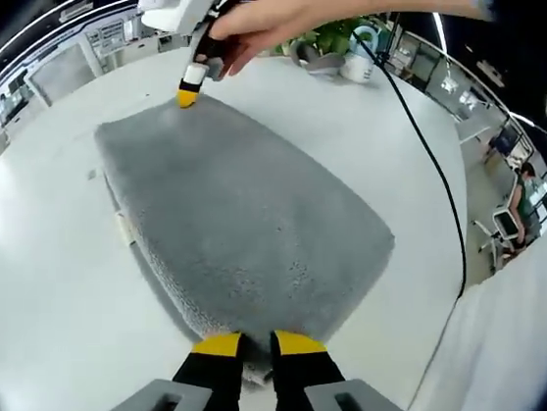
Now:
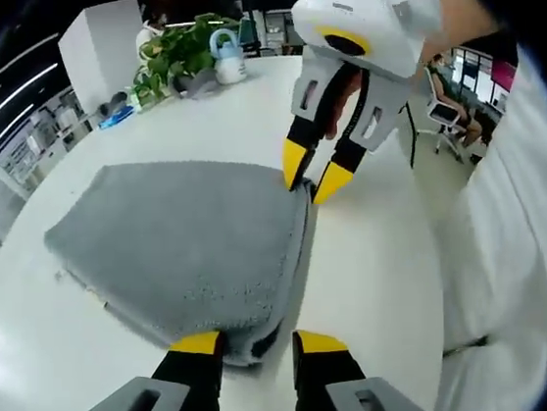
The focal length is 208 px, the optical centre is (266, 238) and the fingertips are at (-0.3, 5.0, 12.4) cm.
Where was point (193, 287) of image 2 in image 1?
[232, 272]
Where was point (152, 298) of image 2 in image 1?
[187, 265]
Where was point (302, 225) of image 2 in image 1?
[370, 272]
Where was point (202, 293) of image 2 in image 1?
[241, 285]
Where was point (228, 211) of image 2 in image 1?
[307, 221]
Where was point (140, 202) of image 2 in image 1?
[219, 153]
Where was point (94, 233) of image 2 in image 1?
[153, 157]
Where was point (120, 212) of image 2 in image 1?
[191, 150]
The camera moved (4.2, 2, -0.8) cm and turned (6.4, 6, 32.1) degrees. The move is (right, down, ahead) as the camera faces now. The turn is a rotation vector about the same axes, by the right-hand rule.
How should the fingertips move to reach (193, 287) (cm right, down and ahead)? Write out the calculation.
Match in image 1: (232, 272)
Lens distortion: too large to triangulate
Estimated depth ≈ 13.4 cm
Right of the camera ≈ -5.0 cm
Down from the camera ≈ 3.4 cm
Offset = (right, down, depth) − fingertips = (-5.0, 3.4, 13.4) − (-0.3, 5.0, 12.4) = (-4.7, -1.6, 1.0) cm
Between the fingers? maybe
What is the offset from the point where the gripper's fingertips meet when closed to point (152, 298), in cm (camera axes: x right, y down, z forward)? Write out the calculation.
Match in image 1: (187, 265)
Lens distortion: too large to triangulate
Estimated depth ≈ 13.3 cm
Right of the camera ≈ -8.5 cm
Down from the camera ≈ 4.5 cm
Offset = (right, down, depth) − fingertips = (-8.5, 4.5, 13.3) − (-0.3, 5.0, 12.4) = (-8.2, -0.5, 0.9) cm
Between the fingers? no
